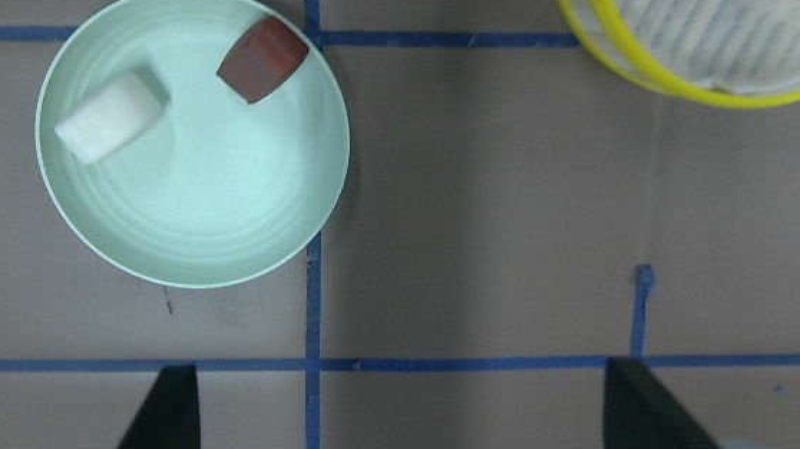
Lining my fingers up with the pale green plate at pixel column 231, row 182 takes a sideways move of 9 centimeters to the left.
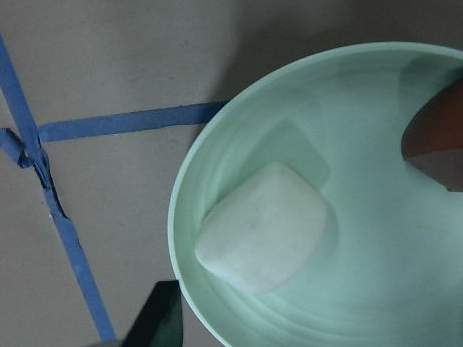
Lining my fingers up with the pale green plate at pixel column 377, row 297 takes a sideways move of 4 centimeters to the right.
